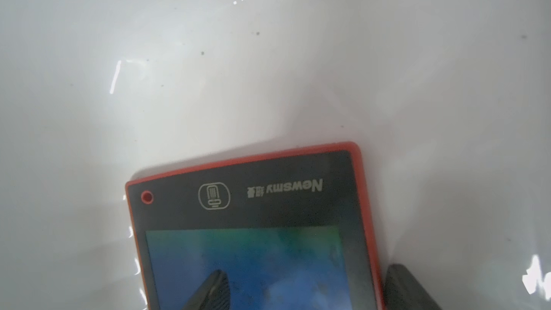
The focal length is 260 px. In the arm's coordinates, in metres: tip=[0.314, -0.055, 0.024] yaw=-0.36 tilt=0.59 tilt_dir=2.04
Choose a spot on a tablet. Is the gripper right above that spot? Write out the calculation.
Tablet: at (268, 217)
Spot straight below the gripper: (289, 271)
Gap right in the picture ~ -0.008 m
Gap up in the picture ~ 0.018 m
Picture right, in the arm's axes = (cos(yaw), sin(yaw)) = (cos(-0.36), sin(-0.36)) = (0.936, -0.352)
Picture up, in the arm's axes = (-sin(yaw), cos(yaw)) = (0.352, 0.936)
Move = gap right * picture right + gap up * picture up = -0.008 * (0.936, -0.352) + 0.018 * (0.352, 0.936) = (-0.001, 0.020) m
Goal = tip + move = (0.314, -0.055) + (-0.001, 0.020) = (0.313, -0.035) m
Length of the move = sqrt((-0.001)**2 + 0.020**2) = 0.02002 m
Lined up (within 0.02 m)? 0.02002 >= 0.02, so no
